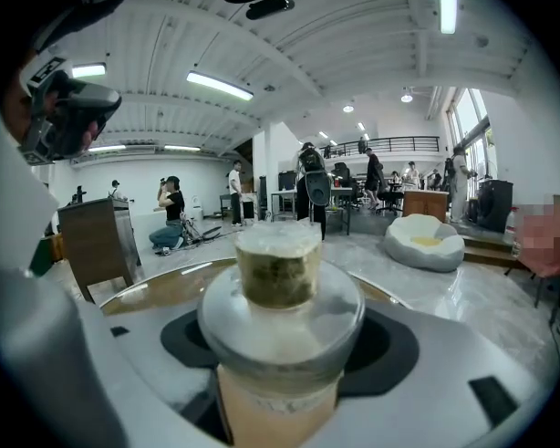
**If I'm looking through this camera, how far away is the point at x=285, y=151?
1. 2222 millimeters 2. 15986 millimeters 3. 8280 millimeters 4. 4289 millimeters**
4.

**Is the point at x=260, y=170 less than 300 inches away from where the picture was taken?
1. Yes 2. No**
1.

